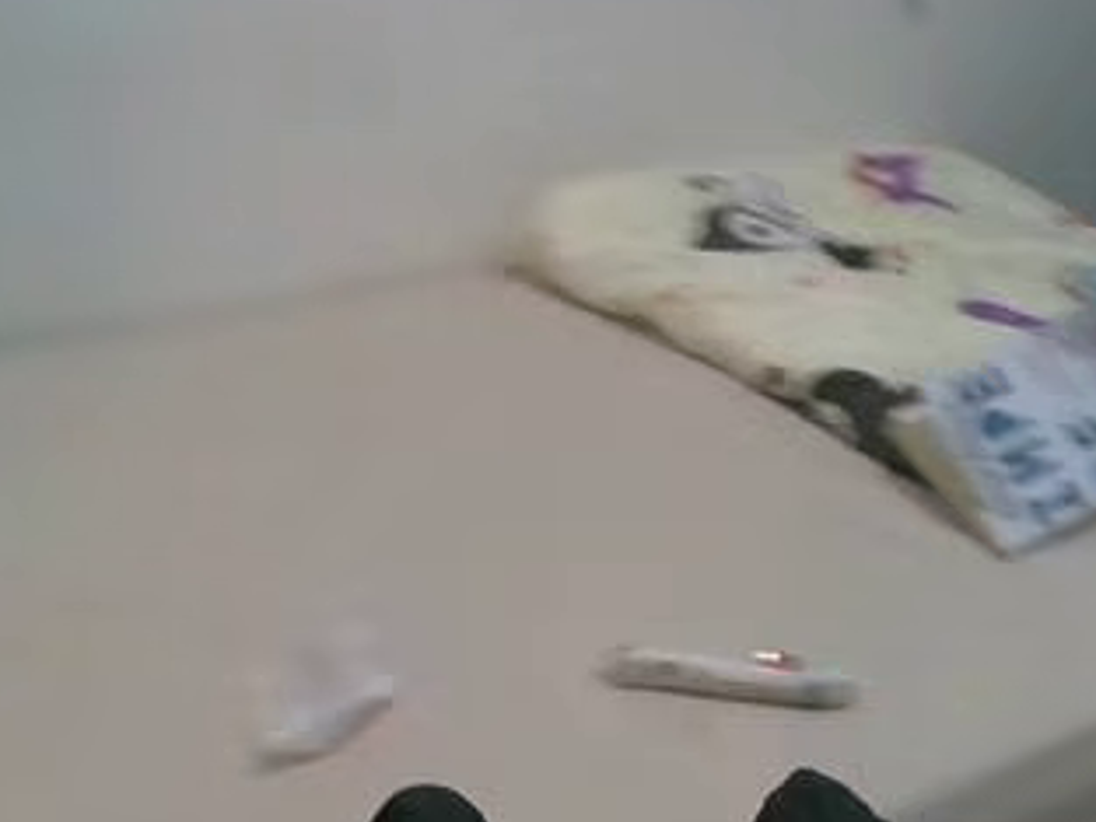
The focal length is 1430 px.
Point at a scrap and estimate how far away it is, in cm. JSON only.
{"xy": [323, 697], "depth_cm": 85.7}
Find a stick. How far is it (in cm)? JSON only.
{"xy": [733, 676], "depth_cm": 88.4}
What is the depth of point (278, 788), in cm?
79.8
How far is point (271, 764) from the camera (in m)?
0.814
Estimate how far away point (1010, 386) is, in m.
1.080
